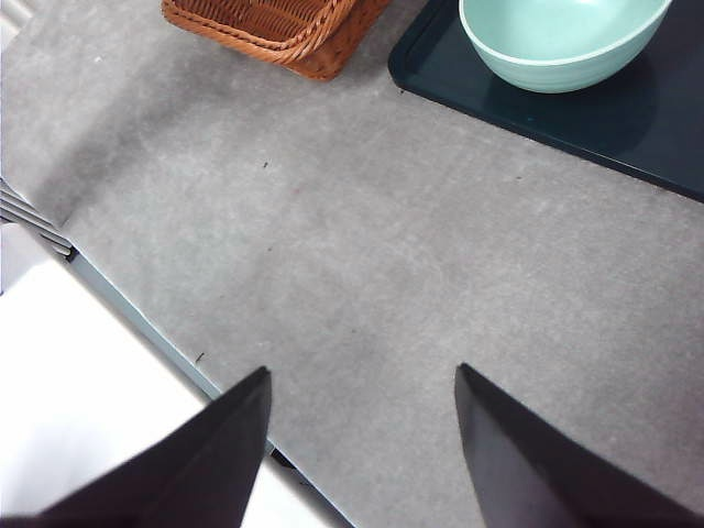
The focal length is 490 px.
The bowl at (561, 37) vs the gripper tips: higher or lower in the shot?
higher
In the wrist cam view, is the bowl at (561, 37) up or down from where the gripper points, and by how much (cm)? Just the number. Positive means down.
-9.2
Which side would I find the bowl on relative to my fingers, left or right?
right
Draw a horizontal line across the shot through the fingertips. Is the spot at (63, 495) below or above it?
below
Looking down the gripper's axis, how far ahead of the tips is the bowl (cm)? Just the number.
26.7
